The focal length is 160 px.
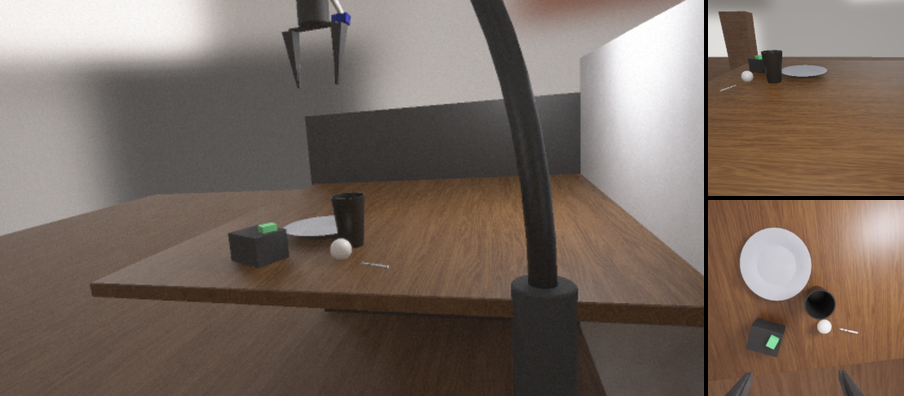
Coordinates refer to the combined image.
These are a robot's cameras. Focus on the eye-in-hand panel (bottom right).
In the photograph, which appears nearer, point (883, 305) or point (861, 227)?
point (861, 227)

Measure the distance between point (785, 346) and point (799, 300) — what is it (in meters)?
0.170

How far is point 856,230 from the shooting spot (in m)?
0.458

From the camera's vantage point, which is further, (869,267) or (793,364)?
(793,364)

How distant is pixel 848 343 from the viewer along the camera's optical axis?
21.60 inches

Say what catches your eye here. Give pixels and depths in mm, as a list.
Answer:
- ball [824, 326]: 487 mm
- cup [819, 303]: 489 mm
- plate [775, 264]: 474 mm
- box [763, 336]: 469 mm
- block [772, 342]: 460 mm

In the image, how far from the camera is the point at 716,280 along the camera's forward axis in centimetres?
48.8

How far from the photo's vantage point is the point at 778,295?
486 mm

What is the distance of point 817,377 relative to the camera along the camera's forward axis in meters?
1.303

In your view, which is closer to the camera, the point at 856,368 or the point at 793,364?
the point at 793,364

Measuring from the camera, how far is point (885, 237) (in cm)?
46.5

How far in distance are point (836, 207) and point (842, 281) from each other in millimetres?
202

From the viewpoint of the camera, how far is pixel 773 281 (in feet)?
1.599

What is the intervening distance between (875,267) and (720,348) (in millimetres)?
567

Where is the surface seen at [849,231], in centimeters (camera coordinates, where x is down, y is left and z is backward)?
(-18.7, -12.1, -45.9)

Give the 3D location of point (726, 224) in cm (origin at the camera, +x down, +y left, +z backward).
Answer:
(-20.6, 22.4, -44.8)

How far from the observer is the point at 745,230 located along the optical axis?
0.453 meters

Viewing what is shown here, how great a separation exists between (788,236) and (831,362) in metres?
0.434
